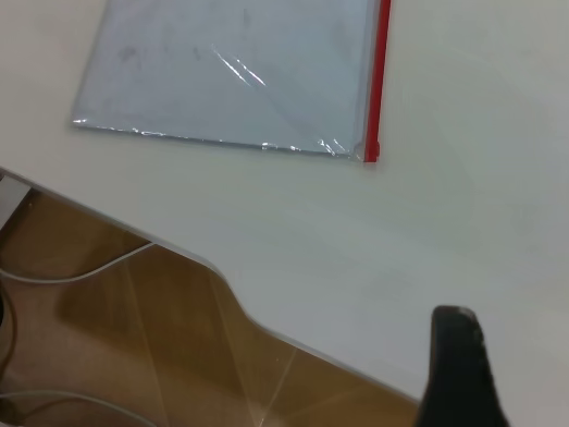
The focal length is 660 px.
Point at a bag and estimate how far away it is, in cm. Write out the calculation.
Location: (251, 25)
Opposite edges: (105, 9), (379, 34)
Size in pixels = √((379 − 105)² + (34 − 9)²) = 275 px
Actual size ≈ 22.7 cm
Distance from the camera = focal length × actual size ÷ size in pixels = 660 × 22.7 ÷ 275 = 54.5 cm
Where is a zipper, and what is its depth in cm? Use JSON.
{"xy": [380, 35], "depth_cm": 54.5}
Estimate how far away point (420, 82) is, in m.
0.531
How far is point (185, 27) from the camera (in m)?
0.546
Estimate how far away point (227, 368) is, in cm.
113.5
